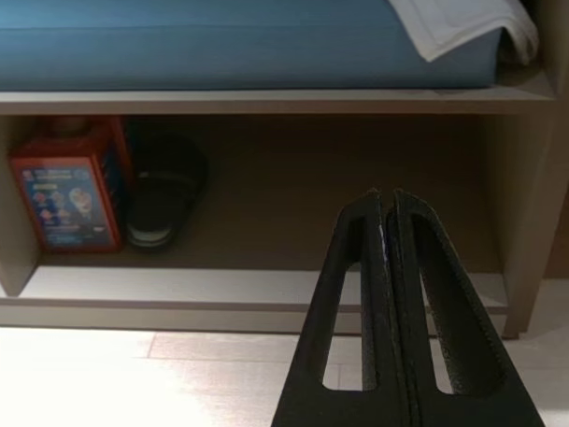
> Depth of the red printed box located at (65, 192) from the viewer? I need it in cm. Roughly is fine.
about 100 centimetres
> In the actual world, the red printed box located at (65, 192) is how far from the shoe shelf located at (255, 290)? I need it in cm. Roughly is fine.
about 34 centimetres
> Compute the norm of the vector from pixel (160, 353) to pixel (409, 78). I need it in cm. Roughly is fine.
about 58 centimetres
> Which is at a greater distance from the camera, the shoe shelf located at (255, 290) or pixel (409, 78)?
the shoe shelf located at (255, 290)
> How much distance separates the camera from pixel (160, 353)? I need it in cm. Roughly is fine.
about 98 centimetres
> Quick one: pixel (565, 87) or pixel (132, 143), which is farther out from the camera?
pixel (132, 143)
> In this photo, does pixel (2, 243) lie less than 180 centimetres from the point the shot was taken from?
yes
